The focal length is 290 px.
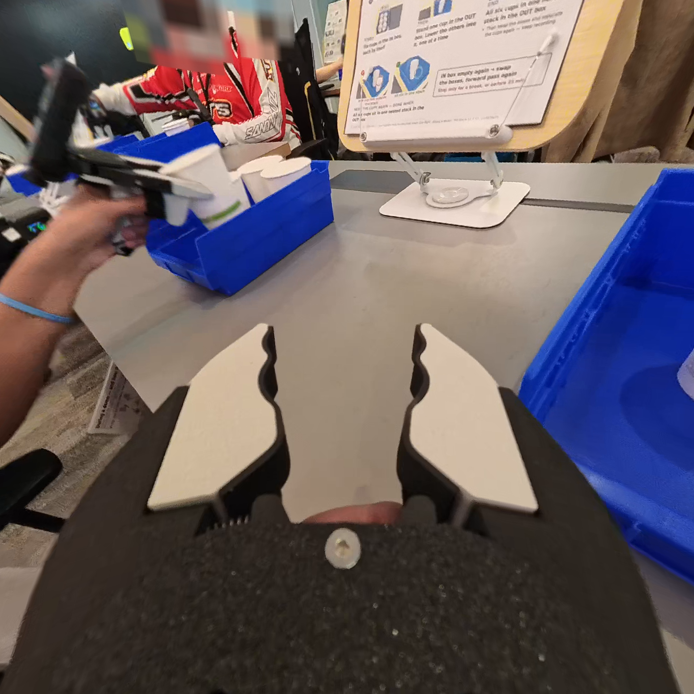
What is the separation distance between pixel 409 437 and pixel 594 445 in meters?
0.220

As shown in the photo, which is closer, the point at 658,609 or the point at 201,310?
the point at 658,609

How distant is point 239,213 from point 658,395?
0.526m

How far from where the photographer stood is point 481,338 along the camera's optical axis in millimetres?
303

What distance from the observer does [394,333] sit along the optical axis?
1.093ft

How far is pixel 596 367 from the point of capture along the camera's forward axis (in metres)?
0.252

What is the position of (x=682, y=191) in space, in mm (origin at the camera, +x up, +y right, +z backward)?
(137, 296, -257)

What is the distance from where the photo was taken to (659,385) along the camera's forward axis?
23.0cm

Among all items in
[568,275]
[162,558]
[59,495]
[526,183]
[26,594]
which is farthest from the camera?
[59,495]

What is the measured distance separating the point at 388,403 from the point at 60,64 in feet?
1.509

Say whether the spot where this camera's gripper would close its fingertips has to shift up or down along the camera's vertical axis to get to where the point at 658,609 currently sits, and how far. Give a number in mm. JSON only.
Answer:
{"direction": "down", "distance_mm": 149}

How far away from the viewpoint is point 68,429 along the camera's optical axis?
4.492 ft

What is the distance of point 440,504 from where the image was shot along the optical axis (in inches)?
2.66

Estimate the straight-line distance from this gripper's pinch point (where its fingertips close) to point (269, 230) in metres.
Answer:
0.386

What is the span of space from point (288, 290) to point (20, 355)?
1.070ft

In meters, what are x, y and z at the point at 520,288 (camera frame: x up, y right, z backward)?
(0.068, 0.203, -0.340)

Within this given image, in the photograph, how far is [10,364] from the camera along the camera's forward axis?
1.104 feet

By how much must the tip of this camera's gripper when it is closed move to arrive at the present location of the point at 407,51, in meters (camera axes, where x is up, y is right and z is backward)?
(0.384, 0.082, -0.245)

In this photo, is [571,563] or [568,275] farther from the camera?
[568,275]

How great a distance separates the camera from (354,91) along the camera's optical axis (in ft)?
1.477

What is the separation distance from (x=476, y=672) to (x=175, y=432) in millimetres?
74

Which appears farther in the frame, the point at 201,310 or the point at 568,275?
the point at 201,310

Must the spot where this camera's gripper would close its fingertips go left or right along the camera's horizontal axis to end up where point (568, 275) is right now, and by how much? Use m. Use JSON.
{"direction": "right", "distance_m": 0.259}

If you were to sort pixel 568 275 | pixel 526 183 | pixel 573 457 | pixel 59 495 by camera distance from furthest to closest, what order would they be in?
pixel 59 495 → pixel 526 183 → pixel 568 275 → pixel 573 457

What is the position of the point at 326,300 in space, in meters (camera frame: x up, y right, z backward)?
(0.065, -0.028, -0.404)

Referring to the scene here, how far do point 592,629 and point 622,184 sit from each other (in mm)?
634

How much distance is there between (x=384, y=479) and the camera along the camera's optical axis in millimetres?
228
